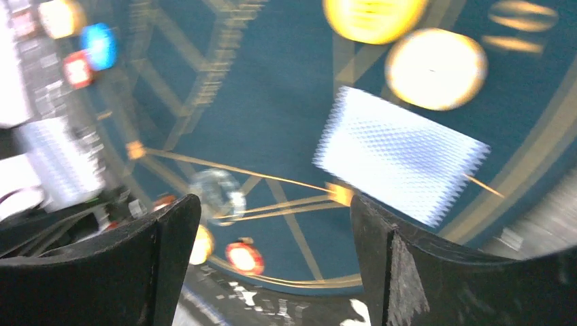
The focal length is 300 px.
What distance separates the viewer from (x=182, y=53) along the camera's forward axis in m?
0.28

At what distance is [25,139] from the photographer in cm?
23.3

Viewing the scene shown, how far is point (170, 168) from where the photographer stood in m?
0.36

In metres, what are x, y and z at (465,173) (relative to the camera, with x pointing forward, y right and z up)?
(0.177, 0.107, -0.005)

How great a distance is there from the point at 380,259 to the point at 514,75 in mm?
124

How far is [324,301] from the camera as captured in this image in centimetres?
28.6

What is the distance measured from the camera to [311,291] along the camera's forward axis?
289mm

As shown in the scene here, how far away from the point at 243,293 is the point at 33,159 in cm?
25.8

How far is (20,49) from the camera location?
1.658 ft

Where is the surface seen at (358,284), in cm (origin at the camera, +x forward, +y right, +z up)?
(25.2, 6.0, -10.1)

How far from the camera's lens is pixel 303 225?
10.47 inches

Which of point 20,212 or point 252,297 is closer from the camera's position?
point 252,297

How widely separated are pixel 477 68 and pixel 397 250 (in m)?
0.11

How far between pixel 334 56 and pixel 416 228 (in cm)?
14.0

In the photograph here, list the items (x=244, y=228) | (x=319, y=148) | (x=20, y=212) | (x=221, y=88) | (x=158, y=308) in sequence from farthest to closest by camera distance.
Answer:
(x=20, y=212), (x=244, y=228), (x=221, y=88), (x=319, y=148), (x=158, y=308)

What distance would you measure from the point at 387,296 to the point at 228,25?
227mm

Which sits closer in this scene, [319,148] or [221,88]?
[319,148]

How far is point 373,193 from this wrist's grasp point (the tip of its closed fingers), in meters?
0.10

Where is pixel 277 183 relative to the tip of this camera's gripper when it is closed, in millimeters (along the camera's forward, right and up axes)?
(117, -3, 2)

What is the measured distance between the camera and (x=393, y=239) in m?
0.09

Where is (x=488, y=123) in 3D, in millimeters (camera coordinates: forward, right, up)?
(163, 111, 24)

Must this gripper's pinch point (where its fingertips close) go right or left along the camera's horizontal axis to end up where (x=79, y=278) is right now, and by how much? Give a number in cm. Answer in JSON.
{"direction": "left", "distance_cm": 3.7}

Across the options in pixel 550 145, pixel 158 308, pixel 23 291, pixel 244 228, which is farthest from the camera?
pixel 244 228

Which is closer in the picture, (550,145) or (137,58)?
(550,145)

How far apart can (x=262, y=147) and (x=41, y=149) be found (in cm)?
17.0

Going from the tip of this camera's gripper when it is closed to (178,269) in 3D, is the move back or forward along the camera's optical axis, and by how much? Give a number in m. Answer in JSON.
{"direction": "back", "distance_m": 0.030}

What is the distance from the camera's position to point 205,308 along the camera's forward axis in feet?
1.43
